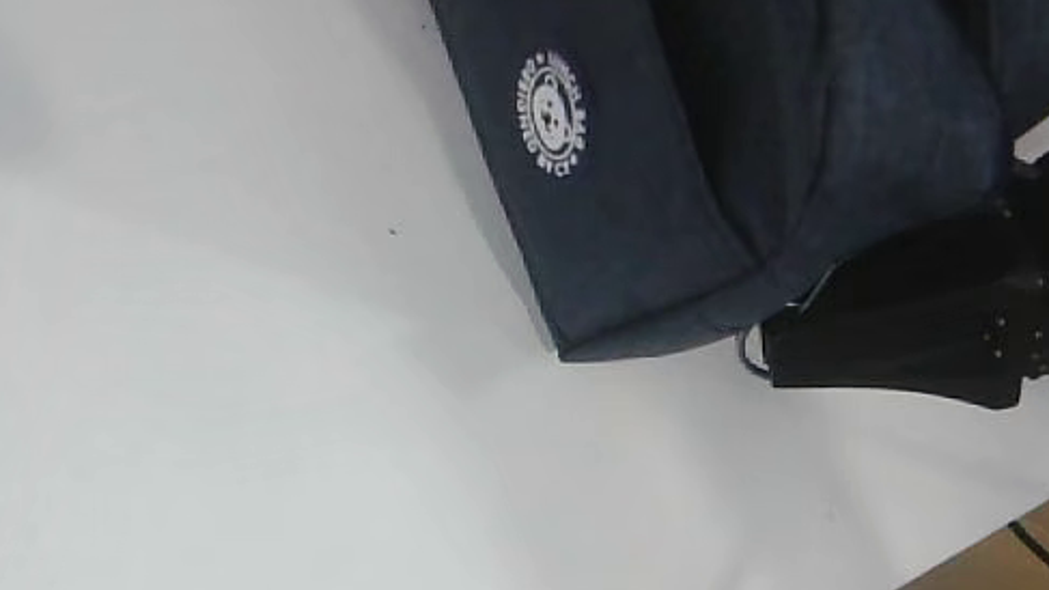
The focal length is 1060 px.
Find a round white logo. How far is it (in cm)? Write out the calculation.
Location: (554, 115)
Edge pixels: (551, 50), (551, 175)
Span in pixels = 175 - 50 = 125 px
Actual span ≈ 3.5 cm
Distance from the camera = focal length · actual span / span in pixels = 1060 · 3.5 / 125 = 29.7 cm
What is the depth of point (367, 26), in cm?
33.7
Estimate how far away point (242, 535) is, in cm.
31.1
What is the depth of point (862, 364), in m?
0.30
